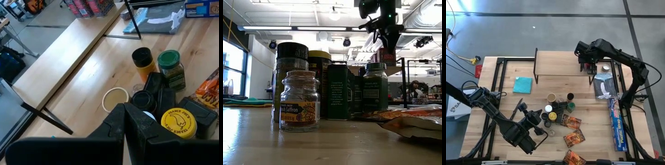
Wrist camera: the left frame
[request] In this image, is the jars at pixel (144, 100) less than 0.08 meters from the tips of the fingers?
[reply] No
